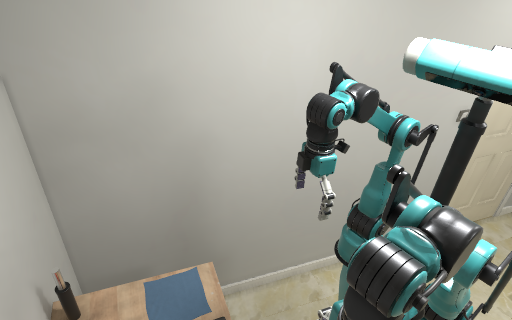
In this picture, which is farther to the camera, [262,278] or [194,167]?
[262,278]

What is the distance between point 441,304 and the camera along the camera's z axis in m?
0.822

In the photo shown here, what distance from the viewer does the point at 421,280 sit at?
1.131 ft

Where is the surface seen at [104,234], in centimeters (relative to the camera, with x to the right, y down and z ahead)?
(-82.5, 40.6, 186.1)

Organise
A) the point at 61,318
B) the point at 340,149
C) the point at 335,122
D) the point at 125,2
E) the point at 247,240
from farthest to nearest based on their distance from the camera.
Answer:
the point at 247,240 > the point at 61,318 > the point at 125,2 > the point at 340,149 > the point at 335,122

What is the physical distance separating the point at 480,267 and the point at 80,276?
6.575ft

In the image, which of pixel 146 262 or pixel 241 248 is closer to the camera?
pixel 146 262

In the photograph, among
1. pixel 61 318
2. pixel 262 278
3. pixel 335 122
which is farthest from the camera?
pixel 262 278

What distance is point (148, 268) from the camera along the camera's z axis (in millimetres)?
2115

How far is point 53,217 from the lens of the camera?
1693 mm

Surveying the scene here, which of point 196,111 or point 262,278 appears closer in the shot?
point 196,111

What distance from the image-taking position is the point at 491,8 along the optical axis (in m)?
1.966

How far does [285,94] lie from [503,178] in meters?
2.506

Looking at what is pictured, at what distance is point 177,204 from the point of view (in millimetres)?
1927

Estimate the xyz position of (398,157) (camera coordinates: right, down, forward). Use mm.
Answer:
(438, -8, 1051)

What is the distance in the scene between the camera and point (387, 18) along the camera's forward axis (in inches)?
69.25

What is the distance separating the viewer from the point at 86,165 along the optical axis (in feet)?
5.287

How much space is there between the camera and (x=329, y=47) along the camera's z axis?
5.678 feet

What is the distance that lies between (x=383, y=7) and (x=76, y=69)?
1.462 m

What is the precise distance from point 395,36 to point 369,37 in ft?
0.553

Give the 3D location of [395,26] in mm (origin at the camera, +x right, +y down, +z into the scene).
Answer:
(736, -704, 1802)

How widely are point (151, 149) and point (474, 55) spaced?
1.381 m

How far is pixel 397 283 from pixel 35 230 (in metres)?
1.499
